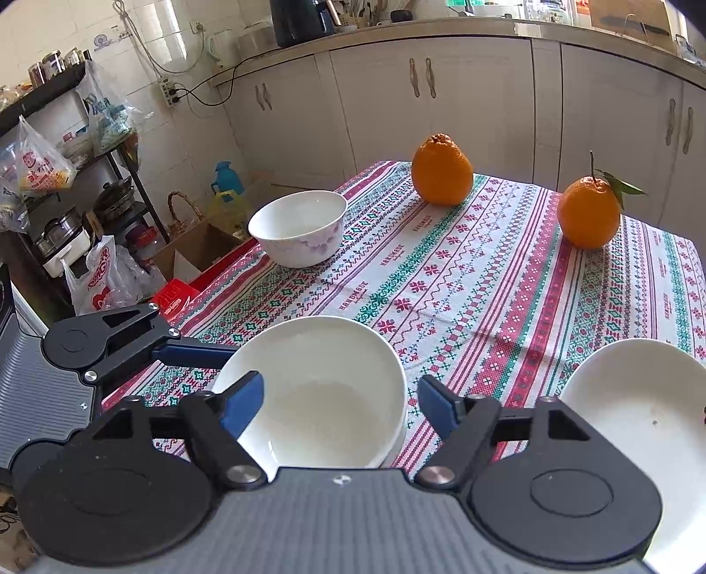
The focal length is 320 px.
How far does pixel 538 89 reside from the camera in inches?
26.38

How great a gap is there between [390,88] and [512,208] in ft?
2.869

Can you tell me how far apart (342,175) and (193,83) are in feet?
3.299

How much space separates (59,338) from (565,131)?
3.678ft

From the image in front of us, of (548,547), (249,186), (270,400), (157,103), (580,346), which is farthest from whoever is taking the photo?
(249,186)

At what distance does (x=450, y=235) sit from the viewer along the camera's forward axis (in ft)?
1.187

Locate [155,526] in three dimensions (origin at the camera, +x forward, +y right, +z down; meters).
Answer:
(0.038, -0.031, 0.037)

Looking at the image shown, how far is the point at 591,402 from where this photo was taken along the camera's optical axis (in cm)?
17.4

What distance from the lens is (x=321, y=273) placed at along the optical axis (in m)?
0.351

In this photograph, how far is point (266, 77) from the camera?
1250 mm

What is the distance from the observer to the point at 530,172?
2.865 ft

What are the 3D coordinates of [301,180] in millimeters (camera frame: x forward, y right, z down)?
(1635, -210, -643)

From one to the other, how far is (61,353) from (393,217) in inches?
15.03

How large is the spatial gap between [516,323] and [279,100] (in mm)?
1506

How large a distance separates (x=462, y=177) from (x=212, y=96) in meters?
1.709

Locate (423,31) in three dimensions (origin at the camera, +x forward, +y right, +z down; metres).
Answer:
(0.723, 0.248, -0.825)

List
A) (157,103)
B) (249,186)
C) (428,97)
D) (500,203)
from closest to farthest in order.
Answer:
1. (500,203)
2. (428,97)
3. (157,103)
4. (249,186)

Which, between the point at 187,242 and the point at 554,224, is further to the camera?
the point at 187,242

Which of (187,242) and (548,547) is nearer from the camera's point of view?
(548,547)

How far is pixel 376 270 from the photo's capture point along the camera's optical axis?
1.121 feet

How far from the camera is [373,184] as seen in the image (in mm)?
489

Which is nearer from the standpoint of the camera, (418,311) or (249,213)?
(418,311)

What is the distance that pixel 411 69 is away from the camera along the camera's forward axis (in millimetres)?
875
